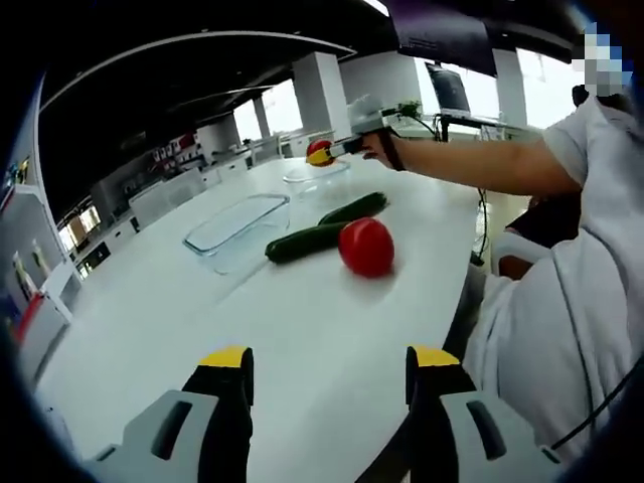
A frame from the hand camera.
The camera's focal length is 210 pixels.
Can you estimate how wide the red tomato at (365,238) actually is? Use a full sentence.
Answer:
Width-wise, the red tomato at (365,238) comes in at 6 centimeters.
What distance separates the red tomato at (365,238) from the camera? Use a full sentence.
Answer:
Seen from the camera, the red tomato at (365,238) lies at a depth of 23 centimeters.
